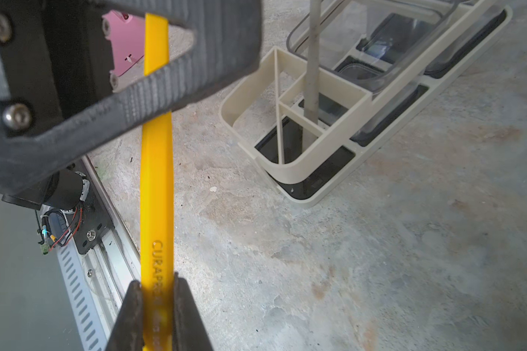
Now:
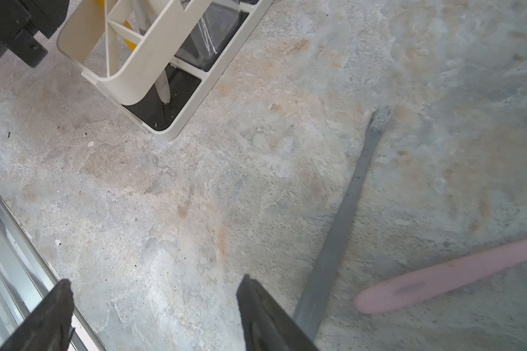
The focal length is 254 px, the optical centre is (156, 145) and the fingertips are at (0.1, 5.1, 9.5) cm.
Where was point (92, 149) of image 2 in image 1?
[214, 194]
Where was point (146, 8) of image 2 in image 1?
[317, 91]
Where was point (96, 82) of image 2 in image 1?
[260, 161]
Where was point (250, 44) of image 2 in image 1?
[424, 120]
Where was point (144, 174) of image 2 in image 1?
[273, 237]
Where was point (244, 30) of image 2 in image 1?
[420, 105]
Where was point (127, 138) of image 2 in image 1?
[254, 193]
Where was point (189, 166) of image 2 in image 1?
[330, 243]
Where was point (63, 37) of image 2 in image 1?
[225, 105]
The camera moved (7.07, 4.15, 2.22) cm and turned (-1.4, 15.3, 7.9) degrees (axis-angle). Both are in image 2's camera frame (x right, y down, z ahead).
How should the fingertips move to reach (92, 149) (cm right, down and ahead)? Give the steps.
Same point in image 1: (214, 194)
Lens distortion: small
Corrected for the turn = (214, 194) rotated by (1.4, -15.3, -7.9) degrees = (151, 183)
Shift in x = 151 - 92 = 59 px
Pixels from centre = 151 - 156 = -5 px
Depth = (focal length × move right - pixels from centre × move ahead) / shift = (254 × 7.07 - (-5) × 2.22) / 59 = (1795.78 - (-11.1)) / 59 = 1806.88 / 59 = 30.6 cm
Right of the camera = (x - centre x) × depth / focal length = (92 - 156) × 30.6 / 254 = -7.7 cm
Down from the camera = (y - centre y) × depth / focal length = (149 - 145) × 30.6 / 254 = 0.5 cm
From the fingertips = (right, down, depth) - fingertips = (-7.7, 0.5, 30.6) - (0.1, 5.1, 9.5) = (-7.8, -4.6, 21.1) cm
Would closing now pinch that exact spot? no
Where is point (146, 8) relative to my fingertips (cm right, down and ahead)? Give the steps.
Same point in image 1: (317, 91)
Lens distortion: small
Corrected for the turn = (317, 91) rotated by (1.4, -15.3, -7.9) degrees = (227, 76)
Shift in x = 227 - 146 = 81 px
Pixels from centre = 227 - 156 = 71 px
Depth = (focal length × move right - pixels from centre × move ahead) / shift = (254 × 7.07 - 71 × 2.22) / 81 = (1795.78 - 157.62) / 81 = 1638.16 / 81 = 20.2 cm
Right of the camera ≈ -0.8 cm
Down from the camera ≈ -10.2 cm
From the fingertips = (right, down, depth) - fingertips = (-0.8, -10.2, 20.2) - (0.1, 5.1, 9.5) = (-0.9, -15.3, 10.7) cm
Would closing now pinch that exact spot? no
